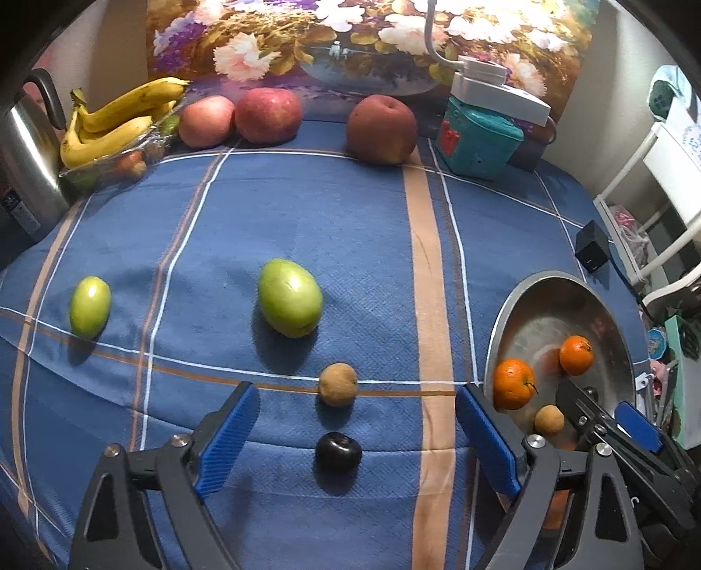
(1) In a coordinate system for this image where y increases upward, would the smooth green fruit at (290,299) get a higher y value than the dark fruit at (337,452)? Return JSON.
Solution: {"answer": "yes"}
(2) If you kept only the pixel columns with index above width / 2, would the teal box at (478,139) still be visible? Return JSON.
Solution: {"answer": "yes"}
